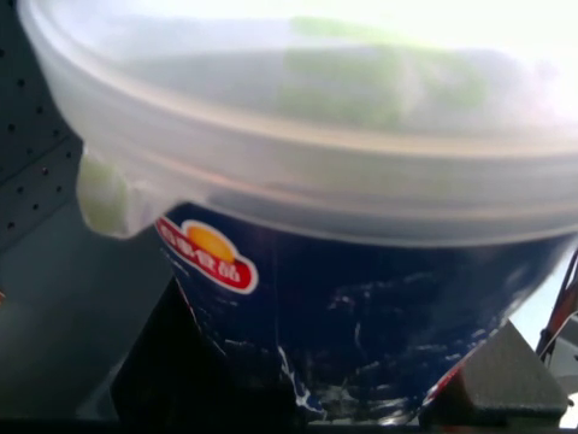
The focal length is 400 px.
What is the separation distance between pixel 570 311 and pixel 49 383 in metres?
0.49

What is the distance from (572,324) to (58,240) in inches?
20.20

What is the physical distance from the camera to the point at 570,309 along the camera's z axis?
0.42 meters

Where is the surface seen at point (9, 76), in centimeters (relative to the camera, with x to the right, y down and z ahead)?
(-20.3, -10.2, 28.2)

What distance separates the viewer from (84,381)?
27.0cm

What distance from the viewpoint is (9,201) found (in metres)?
0.32

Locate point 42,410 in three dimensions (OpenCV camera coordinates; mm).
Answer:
(-165, 129, 258)

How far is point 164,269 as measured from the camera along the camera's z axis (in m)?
0.32

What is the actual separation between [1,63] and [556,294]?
1.919ft

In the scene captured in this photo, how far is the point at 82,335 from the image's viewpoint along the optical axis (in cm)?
29.0

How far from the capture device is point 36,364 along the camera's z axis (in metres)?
0.28

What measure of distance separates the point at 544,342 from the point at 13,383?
496mm

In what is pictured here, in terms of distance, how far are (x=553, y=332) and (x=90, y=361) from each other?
45.4cm

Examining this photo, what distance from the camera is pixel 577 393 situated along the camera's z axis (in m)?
0.39

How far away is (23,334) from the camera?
0.29 metres

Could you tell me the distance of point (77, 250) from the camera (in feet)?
1.10

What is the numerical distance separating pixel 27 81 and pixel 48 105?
2.4 cm

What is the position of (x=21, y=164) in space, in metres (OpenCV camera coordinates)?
(-0.217, -0.042, 0.315)
